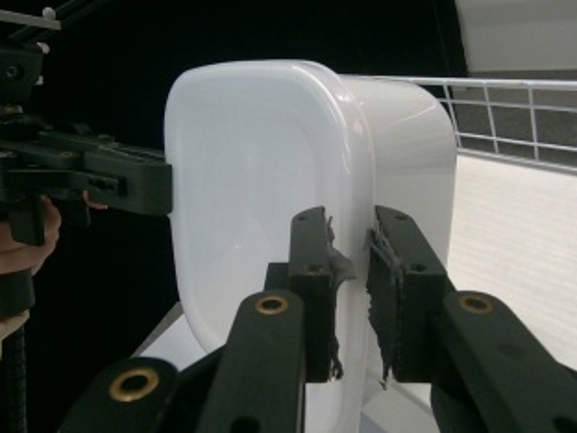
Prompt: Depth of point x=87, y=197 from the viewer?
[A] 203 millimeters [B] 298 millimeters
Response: A

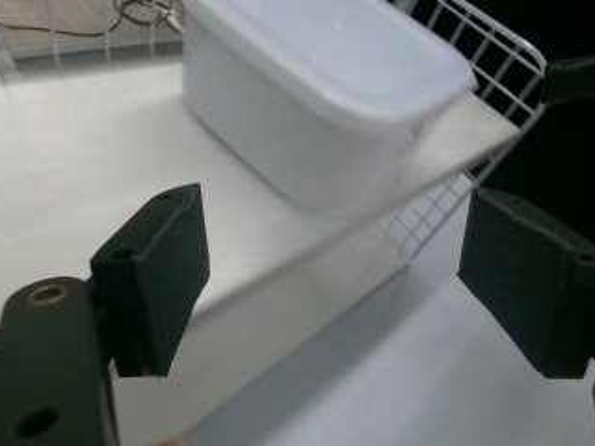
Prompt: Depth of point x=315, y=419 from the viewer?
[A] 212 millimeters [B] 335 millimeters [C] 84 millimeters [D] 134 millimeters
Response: B

